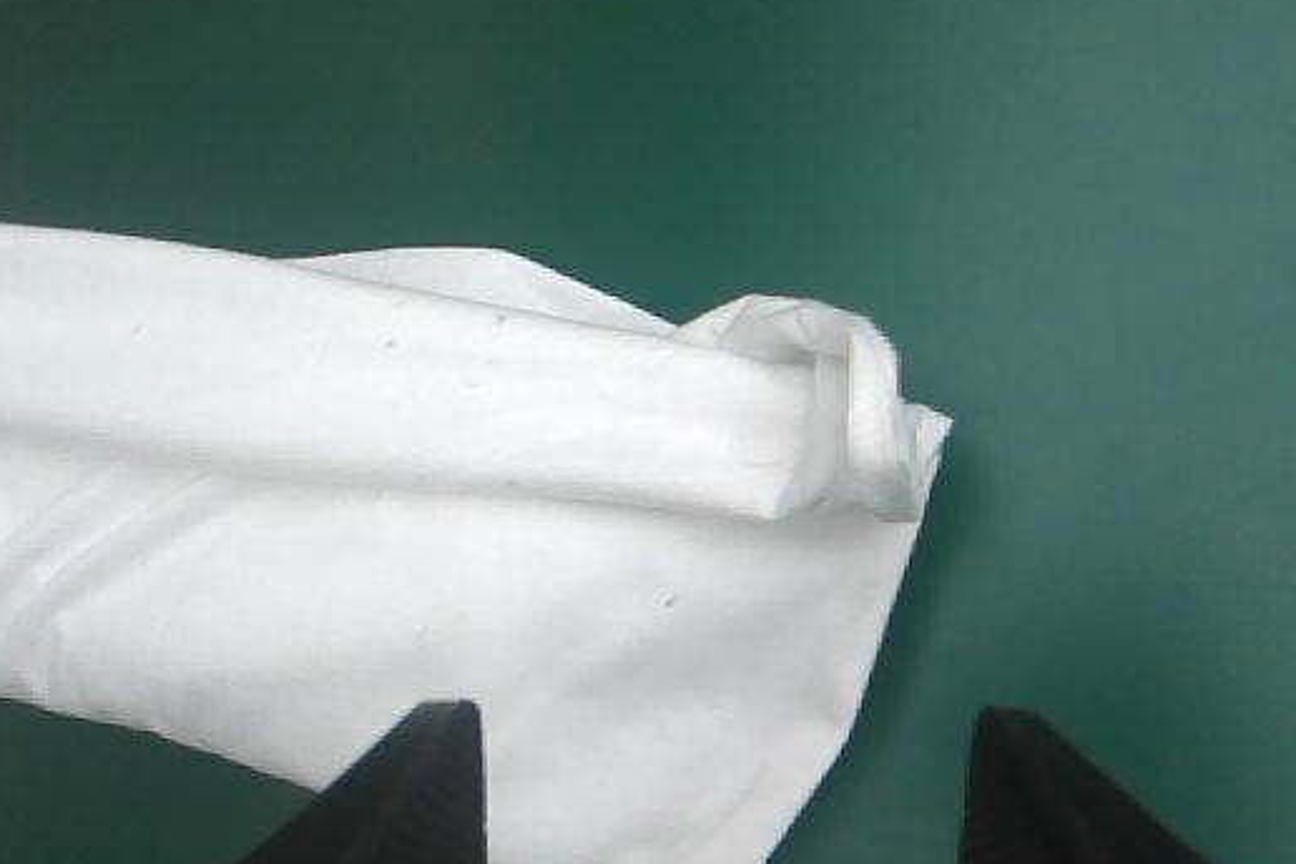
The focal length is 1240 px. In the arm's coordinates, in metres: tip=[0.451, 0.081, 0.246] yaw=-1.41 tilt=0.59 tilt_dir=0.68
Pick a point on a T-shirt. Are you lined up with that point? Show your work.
T-shirt: at (413, 503)
Spot straight below the gripper: (946, 715)
Offset right in the image ≈ -0.134 m
Offset up in the image ≈ 0.048 m
Image right, in the arm's axes = (cos(yaw), sin(yaw)) = (cos(-1.41), sin(-1.41)) = (0.160, -0.987)
Image up, in the arm's axes = (-sin(yaw), cos(yaw)) = (0.987, 0.160)
Move = offset right × image right + offset up × image up = -0.134 × (0.160, -0.987) + 0.048 × (0.987, 0.160) = (0.026, 0.140) m
Target = tip + move = (0.451, 0.081) + (0.026, 0.140) = (0.477, 0.221) m
Length of the move = √(0.026² + 0.140²) = 0.142 m
Lined up (within 0.02 m)? 0.142 ≥ 0.02, so no
